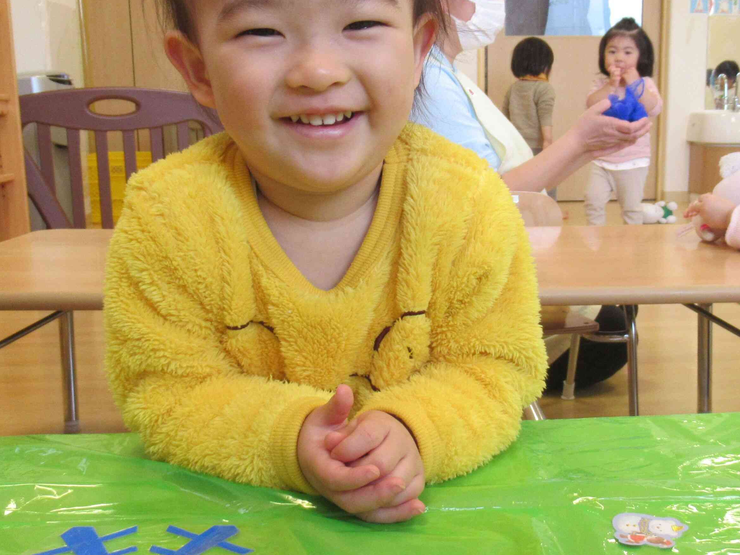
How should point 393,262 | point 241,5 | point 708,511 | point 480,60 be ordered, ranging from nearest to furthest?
point 708,511, point 241,5, point 393,262, point 480,60

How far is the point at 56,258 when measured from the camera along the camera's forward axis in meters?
1.49

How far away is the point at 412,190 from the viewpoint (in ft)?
2.50

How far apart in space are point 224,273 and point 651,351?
2264 millimetres

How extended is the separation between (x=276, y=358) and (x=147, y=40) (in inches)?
202

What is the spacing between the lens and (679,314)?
326 cm

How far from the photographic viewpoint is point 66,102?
2.10m

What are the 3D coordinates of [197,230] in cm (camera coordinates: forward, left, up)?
(73, 14, 4)

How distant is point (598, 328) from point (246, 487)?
154 centimetres

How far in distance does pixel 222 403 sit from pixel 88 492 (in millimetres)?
113

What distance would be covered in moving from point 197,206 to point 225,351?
0.40 ft

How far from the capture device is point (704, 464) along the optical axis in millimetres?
621

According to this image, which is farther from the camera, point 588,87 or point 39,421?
point 588,87

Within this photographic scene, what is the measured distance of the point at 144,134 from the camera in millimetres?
5268

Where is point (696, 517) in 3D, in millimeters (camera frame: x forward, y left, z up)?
(540, -202, -149)

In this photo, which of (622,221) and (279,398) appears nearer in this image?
(279,398)

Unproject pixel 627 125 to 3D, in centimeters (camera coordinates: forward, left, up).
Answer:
(152, -44, 26)

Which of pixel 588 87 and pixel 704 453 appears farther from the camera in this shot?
pixel 588 87

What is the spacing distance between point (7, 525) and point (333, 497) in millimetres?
196

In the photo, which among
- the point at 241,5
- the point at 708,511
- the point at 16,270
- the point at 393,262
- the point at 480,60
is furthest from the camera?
the point at 480,60

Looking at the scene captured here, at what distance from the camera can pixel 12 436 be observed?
2.52ft

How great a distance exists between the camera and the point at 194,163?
765 mm

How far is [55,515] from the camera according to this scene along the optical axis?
58 cm
